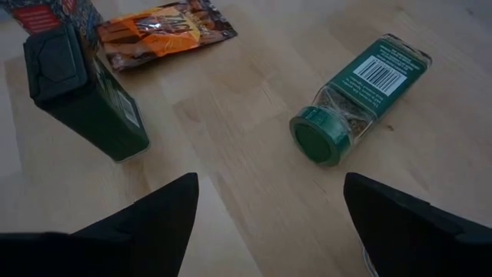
Suppose something hits the green-lidded jar on the side next to the orange packet at (165, 31). Does the green-lidded jar move left or right in the image? Answer in JSON.
=> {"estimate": "right"}
Viewing this photo upside down, on which side of the green-lidded jar does the orange packet at (165, 31) appear: left or right? Answer in JSON.
=> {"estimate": "right"}
